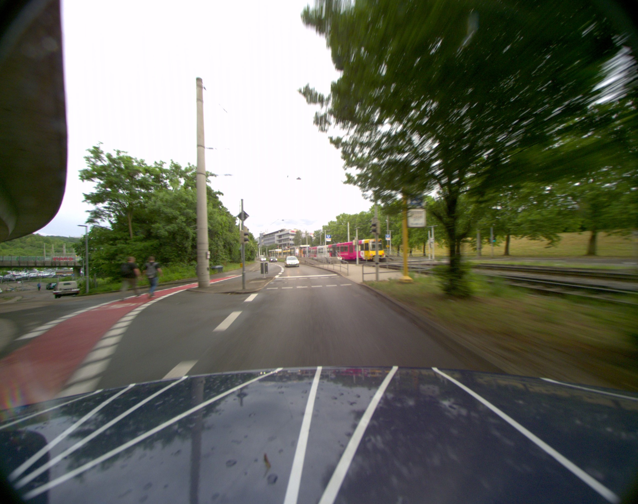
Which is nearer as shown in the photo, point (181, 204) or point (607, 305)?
point (607, 305)

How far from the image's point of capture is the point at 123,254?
23.8m

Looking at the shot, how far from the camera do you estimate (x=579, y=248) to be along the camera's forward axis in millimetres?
34889

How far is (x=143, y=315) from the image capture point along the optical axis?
7012 mm

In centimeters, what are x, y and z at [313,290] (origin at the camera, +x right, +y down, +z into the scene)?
(-28, 164, 1029)

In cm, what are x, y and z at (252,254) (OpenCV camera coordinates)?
(-1532, -9, 5073)

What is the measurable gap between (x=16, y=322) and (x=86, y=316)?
1844 millimetres

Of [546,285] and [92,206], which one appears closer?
[546,285]

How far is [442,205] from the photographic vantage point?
6.74 metres

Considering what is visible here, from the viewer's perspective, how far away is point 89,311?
794 centimetres

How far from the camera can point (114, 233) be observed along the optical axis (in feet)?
72.0

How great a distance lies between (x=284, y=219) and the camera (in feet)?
169

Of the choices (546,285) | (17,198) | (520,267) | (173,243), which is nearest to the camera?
(546,285)

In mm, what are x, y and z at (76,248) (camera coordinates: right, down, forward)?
(-71033, -1842, 65288)

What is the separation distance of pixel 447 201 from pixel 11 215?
48.6 m

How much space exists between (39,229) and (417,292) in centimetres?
8509

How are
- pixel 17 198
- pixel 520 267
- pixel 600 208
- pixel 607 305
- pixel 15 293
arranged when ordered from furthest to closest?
pixel 15 293, pixel 17 198, pixel 600 208, pixel 520 267, pixel 607 305

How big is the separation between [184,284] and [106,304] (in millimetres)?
8256

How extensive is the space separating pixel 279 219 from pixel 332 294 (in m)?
44.1

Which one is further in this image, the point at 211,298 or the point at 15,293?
the point at 15,293

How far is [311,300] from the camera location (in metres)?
8.11

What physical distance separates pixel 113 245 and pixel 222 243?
1104cm

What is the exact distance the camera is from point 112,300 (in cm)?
1085
